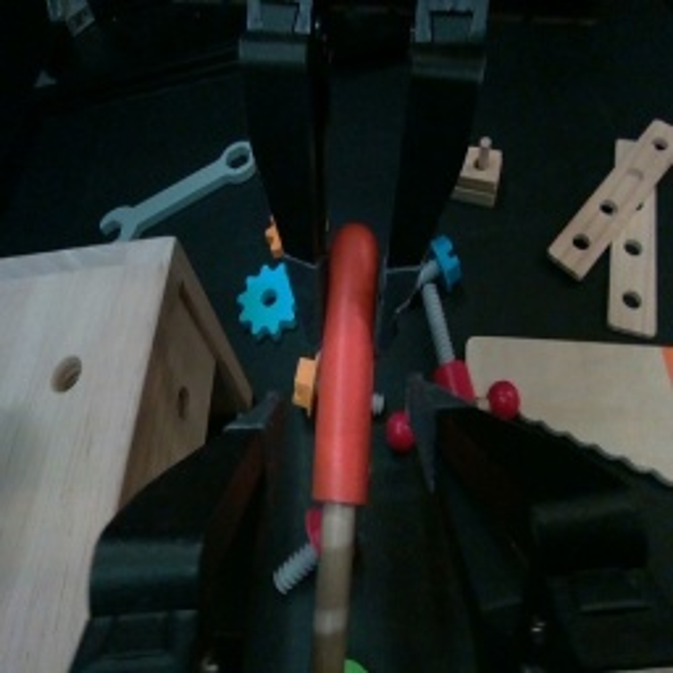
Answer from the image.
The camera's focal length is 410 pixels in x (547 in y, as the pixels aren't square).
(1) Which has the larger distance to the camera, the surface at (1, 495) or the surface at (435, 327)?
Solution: The surface at (435, 327)
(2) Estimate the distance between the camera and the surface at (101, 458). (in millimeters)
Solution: 135 mm
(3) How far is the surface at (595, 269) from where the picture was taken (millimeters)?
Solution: 261 mm
